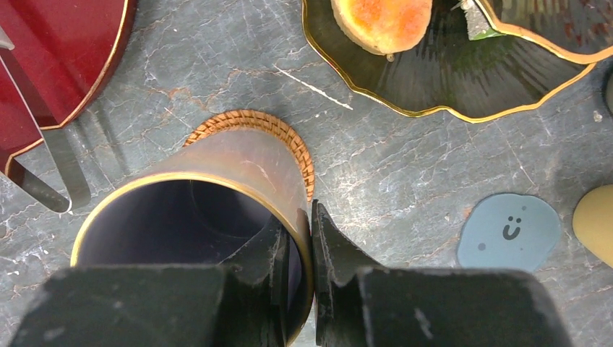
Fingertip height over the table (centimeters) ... 10.3
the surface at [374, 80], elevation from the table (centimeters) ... 3.3
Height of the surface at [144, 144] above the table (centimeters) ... 0.0
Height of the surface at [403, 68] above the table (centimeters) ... 2.1
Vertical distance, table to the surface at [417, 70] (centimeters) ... 1.9
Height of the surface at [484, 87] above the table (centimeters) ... 2.2
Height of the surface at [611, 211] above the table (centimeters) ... 3.3
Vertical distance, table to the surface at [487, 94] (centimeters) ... 2.7
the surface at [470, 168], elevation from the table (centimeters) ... 0.0
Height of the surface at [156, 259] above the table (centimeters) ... 10.4
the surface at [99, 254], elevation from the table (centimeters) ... 13.6
